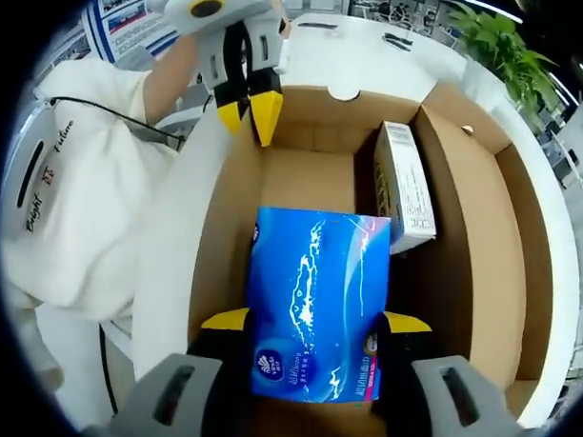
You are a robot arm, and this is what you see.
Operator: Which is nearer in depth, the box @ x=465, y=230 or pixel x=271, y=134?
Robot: That would be the box @ x=465, y=230.
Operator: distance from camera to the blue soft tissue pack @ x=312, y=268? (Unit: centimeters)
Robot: 11.6 cm or so.
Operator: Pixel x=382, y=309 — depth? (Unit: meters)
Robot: That's 0.102 m.
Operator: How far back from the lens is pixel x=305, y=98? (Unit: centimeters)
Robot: Maybe 15.7 cm.
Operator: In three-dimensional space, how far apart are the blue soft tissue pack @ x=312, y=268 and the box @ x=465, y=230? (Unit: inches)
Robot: Looks like 4.0 in.
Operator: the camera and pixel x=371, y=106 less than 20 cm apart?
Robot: yes
